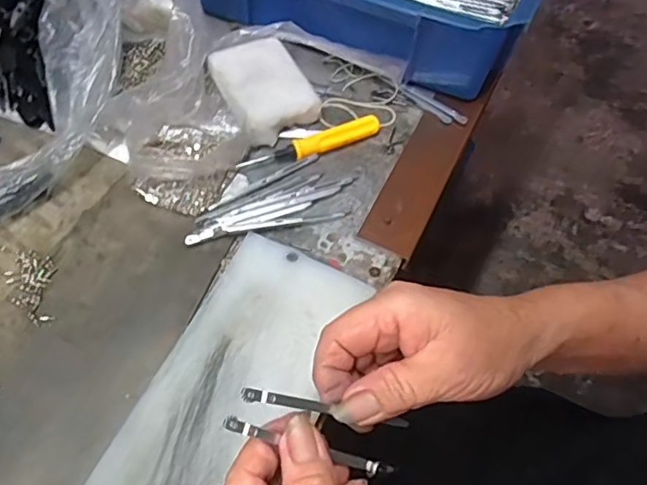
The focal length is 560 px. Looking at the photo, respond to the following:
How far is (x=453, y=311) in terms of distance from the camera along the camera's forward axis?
0.259m

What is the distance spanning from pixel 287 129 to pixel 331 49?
3.09 inches

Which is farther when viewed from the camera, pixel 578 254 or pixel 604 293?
pixel 578 254

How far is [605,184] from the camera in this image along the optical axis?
3.916 feet

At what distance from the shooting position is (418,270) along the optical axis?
1.065 meters

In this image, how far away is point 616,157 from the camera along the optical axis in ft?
4.130

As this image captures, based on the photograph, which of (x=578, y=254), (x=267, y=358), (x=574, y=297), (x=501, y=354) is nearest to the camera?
(x=501, y=354)

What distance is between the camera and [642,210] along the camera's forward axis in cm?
117.7

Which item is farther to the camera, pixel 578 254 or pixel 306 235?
pixel 578 254

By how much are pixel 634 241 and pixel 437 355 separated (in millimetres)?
1032

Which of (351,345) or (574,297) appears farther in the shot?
(574,297)

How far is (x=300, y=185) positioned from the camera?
0.402 metres

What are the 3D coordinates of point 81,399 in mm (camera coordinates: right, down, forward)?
(-139, 90, 314)

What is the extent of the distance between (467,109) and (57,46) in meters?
0.316

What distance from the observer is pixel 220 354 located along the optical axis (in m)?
0.326

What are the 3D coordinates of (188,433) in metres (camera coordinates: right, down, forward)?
(-0.074, 0.104, 0.302)

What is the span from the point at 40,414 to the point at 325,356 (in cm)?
17.3

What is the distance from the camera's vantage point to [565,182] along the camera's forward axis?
47.32 inches

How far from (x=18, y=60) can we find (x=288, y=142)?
221 mm

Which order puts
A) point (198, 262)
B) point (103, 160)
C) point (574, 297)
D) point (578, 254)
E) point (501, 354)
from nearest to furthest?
point (501, 354)
point (574, 297)
point (198, 262)
point (103, 160)
point (578, 254)

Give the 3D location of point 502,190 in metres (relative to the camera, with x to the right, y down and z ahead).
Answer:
(0.367, -0.108, 1.189)

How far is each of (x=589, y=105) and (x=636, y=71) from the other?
6.35 inches

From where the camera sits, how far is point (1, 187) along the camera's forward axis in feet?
1.177
